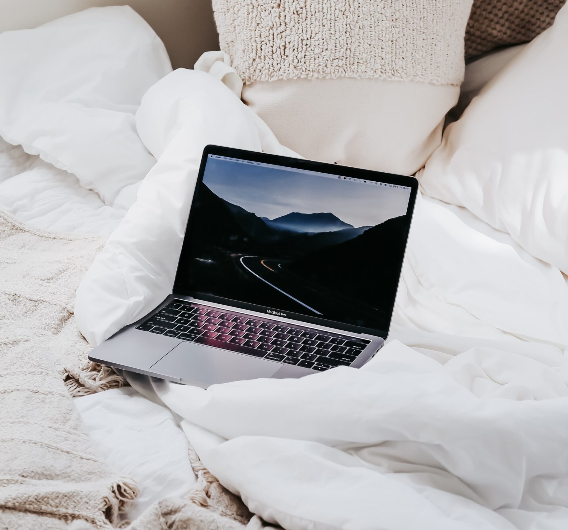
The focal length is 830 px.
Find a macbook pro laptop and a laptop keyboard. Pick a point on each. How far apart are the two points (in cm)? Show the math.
Macbook pro laptop: at (275, 272), depth ≈ 107.9 cm
Laptop keyboard: at (254, 335), depth ≈ 102.7 cm
Difference in the image plane ≈ 8.2 cm
Depth difference = 107.9 − 102.7 = 5.2 cm
Distance = √(difference in the image plane² + depth difference²) = √(8.2² + 5.2²) = 9.7 cm
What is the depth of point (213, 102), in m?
1.292
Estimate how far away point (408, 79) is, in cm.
135.5
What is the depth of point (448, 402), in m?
0.808
